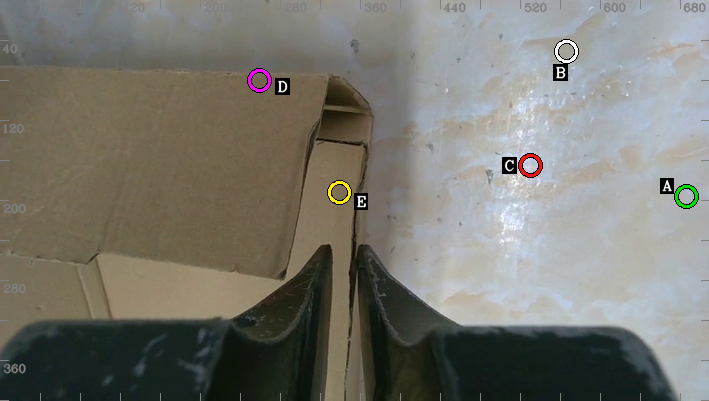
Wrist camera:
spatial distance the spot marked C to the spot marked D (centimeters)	12
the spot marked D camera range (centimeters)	11
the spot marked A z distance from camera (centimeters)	15
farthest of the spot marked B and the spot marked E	spot marked E
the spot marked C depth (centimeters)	16
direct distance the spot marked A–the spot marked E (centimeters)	15
